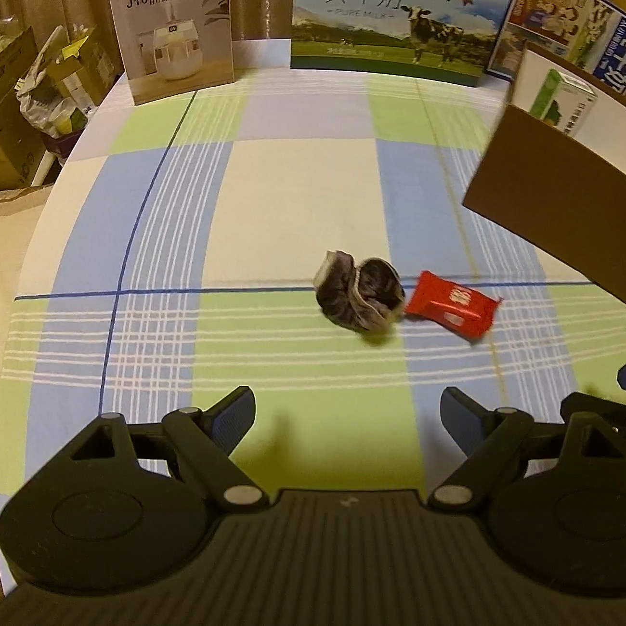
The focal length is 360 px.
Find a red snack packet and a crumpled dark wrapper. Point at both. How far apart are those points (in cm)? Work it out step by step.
Red snack packet: pixel (449, 308), depth ~ 24.2 cm
Crumpled dark wrapper: pixel (358, 293), depth ~ 20.9 cm
Difference across the image ~ 6.4 cm
Depth difference = 24.2 - 20.9 = 3.3 cm
Distance = sqrt(difference across the image**2 + depth difference**2) = sqrt(6.4**2 + 3.3**2) = 7.2 cm
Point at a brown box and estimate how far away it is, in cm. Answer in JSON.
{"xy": [599, 231], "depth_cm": 25.4}
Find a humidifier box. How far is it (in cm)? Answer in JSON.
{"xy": [175, 48], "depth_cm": 29.9}
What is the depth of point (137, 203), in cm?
27.9
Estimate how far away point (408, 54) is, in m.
0.391
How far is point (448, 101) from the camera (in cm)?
40.6
